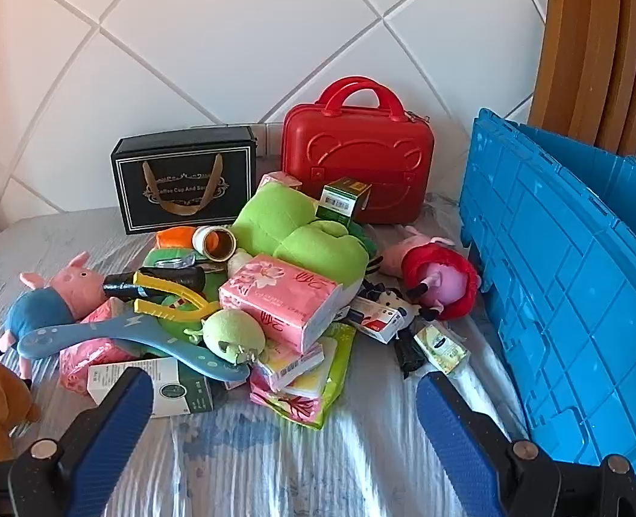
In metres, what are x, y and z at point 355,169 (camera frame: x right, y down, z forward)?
(0.071, -0.167, 0.678)

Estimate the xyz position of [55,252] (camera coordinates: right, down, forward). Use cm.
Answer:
(-53.4, -1.7, 62.1)

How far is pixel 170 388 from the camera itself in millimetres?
363

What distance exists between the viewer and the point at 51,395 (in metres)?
0.377

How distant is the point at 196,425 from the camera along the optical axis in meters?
0.391

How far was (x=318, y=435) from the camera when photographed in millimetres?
399

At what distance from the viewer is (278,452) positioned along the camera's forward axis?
0.374 m

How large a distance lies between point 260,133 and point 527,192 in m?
0.555

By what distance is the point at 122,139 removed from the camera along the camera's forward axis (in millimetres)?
666

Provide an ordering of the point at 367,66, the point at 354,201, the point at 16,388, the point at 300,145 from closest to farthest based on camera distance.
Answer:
the point at 16,388 → the point at 354,201 → the point at 300,145 → the point at 367,66

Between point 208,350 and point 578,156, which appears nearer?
point 208,350

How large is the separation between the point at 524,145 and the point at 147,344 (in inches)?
20.74

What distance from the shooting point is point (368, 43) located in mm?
694

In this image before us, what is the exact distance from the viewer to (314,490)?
342 mm

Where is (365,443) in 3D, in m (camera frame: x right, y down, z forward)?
(0.059, 0.213, 0.390)

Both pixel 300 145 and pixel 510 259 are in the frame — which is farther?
pixel 300 145

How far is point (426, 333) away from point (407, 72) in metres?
0.586

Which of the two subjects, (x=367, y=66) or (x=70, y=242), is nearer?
(x=70, y=242)

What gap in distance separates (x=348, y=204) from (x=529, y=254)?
0.271 m

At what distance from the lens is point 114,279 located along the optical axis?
1.449 ft

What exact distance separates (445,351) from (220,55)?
2.201 ft

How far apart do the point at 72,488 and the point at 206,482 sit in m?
0.347

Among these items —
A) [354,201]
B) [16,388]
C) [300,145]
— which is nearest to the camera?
[16,388]
